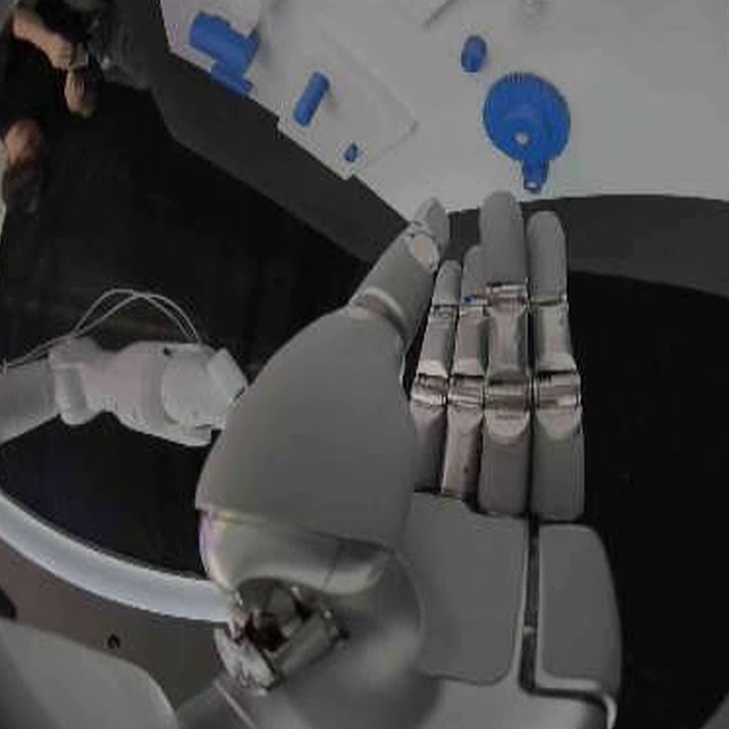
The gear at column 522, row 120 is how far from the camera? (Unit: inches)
4.3 in
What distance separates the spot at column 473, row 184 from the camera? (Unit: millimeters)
217 mm
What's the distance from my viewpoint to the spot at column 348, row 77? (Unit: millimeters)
153 mm
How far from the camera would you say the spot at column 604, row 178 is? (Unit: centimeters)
11.8 cm
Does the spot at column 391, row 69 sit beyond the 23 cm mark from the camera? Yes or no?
no
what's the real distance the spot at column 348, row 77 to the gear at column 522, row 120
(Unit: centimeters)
13.1 cm
